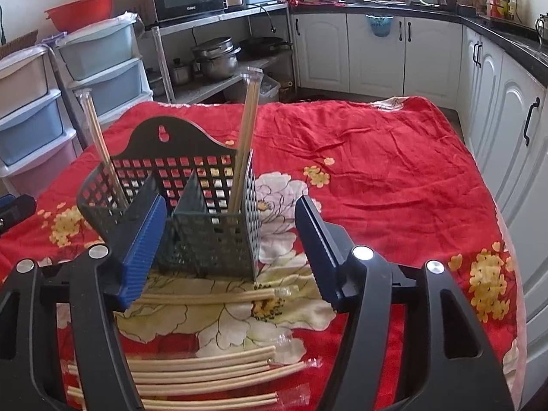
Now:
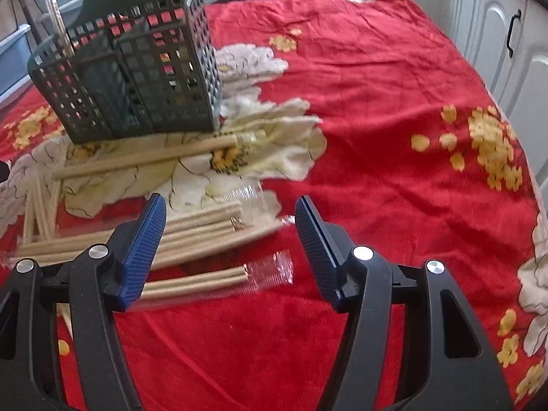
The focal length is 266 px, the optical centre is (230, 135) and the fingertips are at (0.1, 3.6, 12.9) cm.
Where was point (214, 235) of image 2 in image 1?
[253, 371]
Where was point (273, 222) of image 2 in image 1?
[299, 363]
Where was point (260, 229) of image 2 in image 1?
[289, 369]
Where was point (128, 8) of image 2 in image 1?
[176, 157]
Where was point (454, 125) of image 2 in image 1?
[457, 273]
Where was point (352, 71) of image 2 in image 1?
[378, 215]
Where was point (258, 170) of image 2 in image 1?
[290, 321]
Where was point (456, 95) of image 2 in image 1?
[467, 237]
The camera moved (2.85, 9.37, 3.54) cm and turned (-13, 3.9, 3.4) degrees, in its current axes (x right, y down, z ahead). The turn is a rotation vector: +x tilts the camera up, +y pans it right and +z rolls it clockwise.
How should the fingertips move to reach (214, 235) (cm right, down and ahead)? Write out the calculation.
Same point in image 1: (253, 371)
Lens distortion: too large to triangulate
Depth ≈ 16.3 cm
Right of the camera ≈ -1.0 cm
Down from the camera ≈ 6.5 cm
Offset = (right, down, depth) - fingertips = (-1.0, 6.5, 16.3) - (0.1, 3.6, 12.9) = (-1.1, 2.9, 3.4) cm
Between the fingers? no
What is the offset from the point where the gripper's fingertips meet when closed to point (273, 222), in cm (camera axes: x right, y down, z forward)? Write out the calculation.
Same point in image 1: (299, 363)
Lens distortion: too large to triangulate
Depth ≈ 16.3 cm
Right of the camera ≈ 2.8 cm
Down from the camera ≈ 5.6 cm
Offset = (right, down, depth) - fingertips = (2.8, 5.6, 16.3) - (0.1, 3.6, 12.9) = (2.7, 2.0, 3.4) cm
Between the fingers? no
